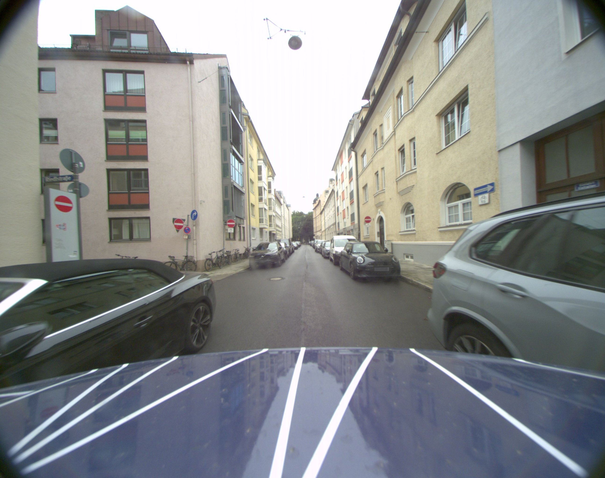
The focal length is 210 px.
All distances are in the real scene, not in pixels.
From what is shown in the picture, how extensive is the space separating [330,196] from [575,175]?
41411 mm

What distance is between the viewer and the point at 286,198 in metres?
64.1

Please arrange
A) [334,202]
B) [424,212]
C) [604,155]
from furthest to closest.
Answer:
[334,202] > [424,212] > [604,155]

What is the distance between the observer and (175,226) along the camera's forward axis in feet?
35.7

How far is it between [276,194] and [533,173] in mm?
39814

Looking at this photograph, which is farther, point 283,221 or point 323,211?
point 323,211

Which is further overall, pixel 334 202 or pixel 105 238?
pixel 334 202

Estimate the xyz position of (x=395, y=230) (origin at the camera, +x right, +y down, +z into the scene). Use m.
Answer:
(5.89, -0.73, 13.60)

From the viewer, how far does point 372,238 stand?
60.3 feet

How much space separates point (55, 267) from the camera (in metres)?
4.90

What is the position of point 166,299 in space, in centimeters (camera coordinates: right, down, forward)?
(-176, 74, 272)

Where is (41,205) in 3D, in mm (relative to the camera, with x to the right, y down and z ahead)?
(-5793, -790, 4695)

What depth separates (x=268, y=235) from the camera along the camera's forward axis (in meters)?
32.1

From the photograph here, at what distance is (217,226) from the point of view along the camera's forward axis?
1426cm

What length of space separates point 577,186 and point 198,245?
1386cm

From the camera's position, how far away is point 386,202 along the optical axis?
586 inches

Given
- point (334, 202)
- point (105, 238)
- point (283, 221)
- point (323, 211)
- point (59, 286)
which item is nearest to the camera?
point (59, 286)

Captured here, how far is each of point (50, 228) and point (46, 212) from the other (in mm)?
380

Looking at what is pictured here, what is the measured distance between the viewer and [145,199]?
38.0 ft

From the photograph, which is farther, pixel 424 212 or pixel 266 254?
pixel 266 254

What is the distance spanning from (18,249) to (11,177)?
149 centimetres

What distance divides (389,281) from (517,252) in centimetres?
613

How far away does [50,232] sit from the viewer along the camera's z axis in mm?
4857
